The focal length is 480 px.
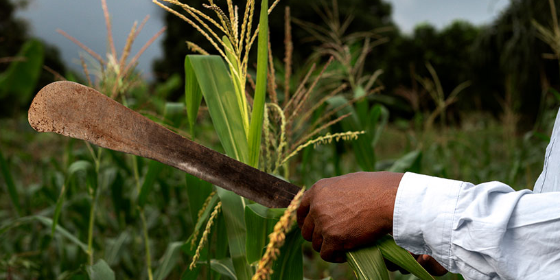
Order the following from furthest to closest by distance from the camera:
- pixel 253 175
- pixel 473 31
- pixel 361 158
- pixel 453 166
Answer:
pixel 473 31 > pixel 453 166 > pixel 361 158 > pixel 253 175

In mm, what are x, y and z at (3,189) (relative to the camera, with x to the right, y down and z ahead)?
(-2003, 356, 3464)

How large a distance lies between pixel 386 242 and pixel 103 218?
84.8 inches

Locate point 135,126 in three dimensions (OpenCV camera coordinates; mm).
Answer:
(-259, -24, 858)

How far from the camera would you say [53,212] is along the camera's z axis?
272 cm

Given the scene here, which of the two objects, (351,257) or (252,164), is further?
(252,164)

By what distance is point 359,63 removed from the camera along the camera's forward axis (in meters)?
2.42

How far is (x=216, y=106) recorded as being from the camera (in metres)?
1.14

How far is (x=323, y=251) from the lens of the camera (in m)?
0.91

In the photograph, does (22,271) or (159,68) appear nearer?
(22,271)

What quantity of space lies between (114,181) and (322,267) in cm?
159

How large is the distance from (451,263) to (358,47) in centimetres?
290

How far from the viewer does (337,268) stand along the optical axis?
344 cm

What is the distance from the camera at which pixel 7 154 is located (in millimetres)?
4575

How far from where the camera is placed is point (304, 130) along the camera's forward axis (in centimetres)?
318

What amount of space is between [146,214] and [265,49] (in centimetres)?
236

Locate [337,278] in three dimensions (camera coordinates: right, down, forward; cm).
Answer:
(42, 102, 345)

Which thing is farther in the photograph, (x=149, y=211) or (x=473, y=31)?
(x=473, y=31)

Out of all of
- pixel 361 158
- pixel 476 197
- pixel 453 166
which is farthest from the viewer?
pixel 453 166

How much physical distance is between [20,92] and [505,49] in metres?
8.58

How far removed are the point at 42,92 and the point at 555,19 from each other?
223 centimetres

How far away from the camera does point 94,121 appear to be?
0.84 metres

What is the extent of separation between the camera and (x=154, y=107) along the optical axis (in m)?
5.73
